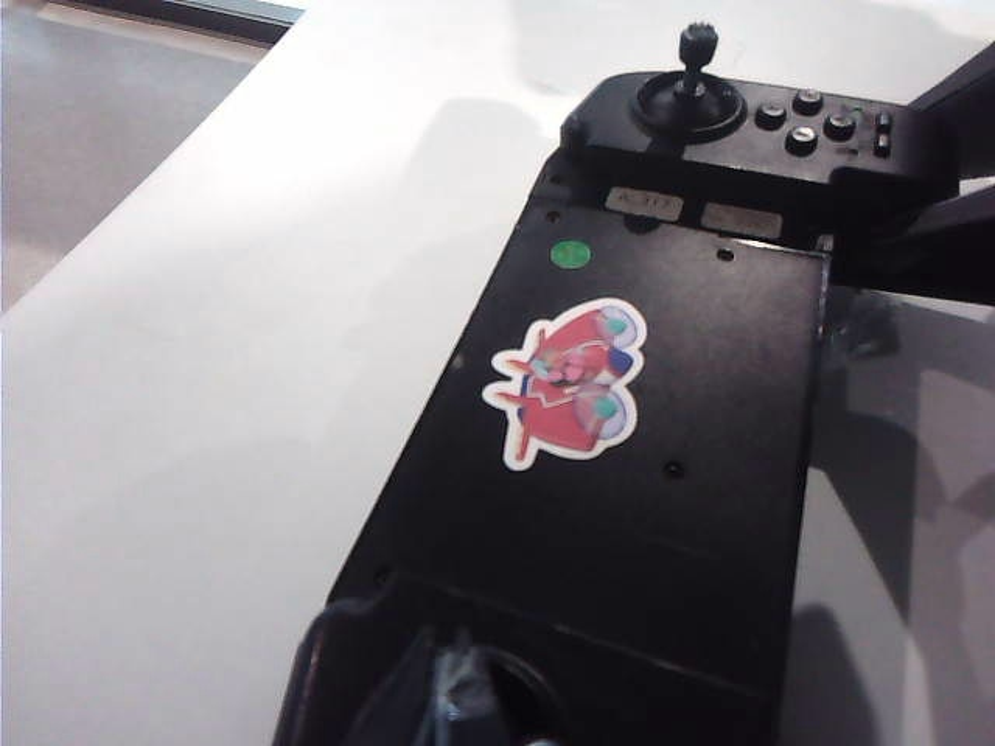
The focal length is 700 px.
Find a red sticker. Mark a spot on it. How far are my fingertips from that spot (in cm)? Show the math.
Where the fingertips would meet: pixel (442, 657), depth ~ 9.5 cm
Red sticker: pixel (568, 404), depth ~ 15.1 cm
Ahead = object depth - fingertip depth = 15.1 - 9.5 = 5.6 cm
Right of the fingertips ~ 2.2 cm
Down from the fingertips ~ -3.1 cm
Total distance = sqrt(ahead**2 + right**2 + down**2) = sqrt(5.6**2 + 2.2**2 + (-3.1)**2) = 6.8 cm
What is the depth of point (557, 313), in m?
0.17
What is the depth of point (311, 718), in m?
0.10
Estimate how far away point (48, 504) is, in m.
0.16
